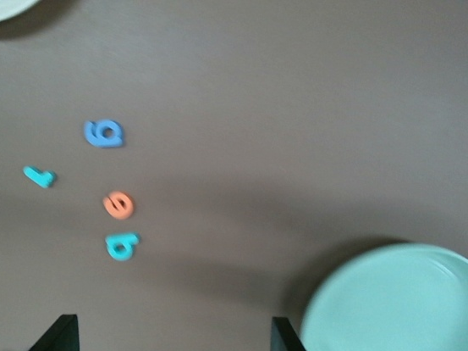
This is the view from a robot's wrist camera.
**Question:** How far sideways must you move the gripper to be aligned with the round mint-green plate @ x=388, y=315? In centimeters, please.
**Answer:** right by 21.3

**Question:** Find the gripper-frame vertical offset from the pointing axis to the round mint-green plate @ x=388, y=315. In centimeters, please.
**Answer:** down by 7.9

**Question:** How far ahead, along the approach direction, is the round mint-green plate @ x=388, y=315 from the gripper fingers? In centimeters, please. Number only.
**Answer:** 17.1

